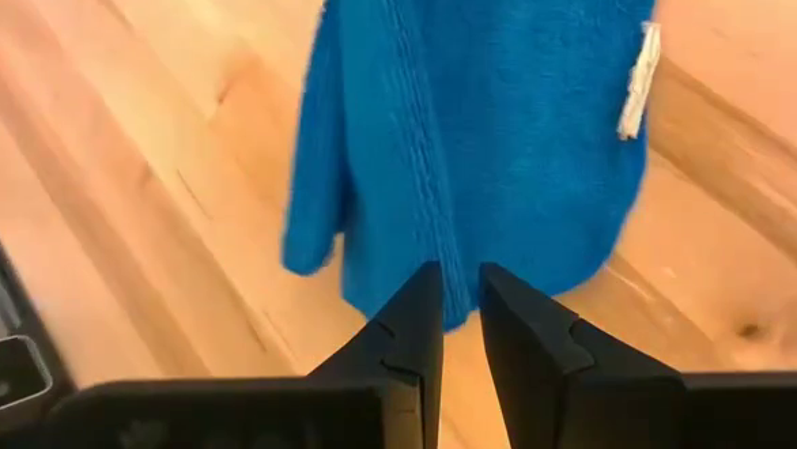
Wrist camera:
Relative to the camera, the blue towel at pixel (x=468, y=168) sits at a depth of 146 millimetres.
